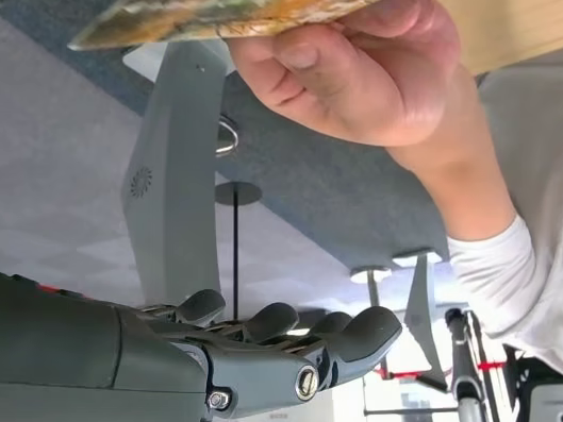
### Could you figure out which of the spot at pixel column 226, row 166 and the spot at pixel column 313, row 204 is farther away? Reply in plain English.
Of the spot at pixel column 226, row 166 and the spot at pixel column 313, row 204, the one farther from the camera is the spot at pixel column 313, row 204.

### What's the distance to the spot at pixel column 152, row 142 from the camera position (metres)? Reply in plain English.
The camera is separated from the spot at pixel column 152, row 142 by 1.31 m.

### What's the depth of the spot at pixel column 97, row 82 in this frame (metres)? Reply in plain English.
The spot at pixel column 97, row 82 lies at roughly 1.67 m from the camera.

